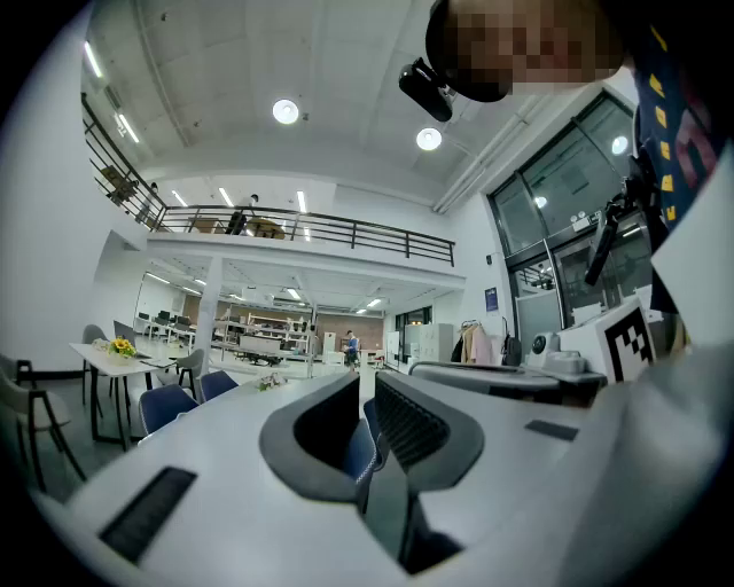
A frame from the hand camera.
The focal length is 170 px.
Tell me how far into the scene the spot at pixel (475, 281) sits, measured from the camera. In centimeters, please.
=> 350.8 cm
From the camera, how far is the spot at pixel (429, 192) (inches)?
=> 172.7 in
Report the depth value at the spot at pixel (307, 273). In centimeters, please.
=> 408.5 cm
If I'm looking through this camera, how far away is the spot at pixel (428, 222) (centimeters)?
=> 436.3 cm
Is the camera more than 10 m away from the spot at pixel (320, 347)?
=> no
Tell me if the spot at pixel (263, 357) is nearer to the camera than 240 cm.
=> no
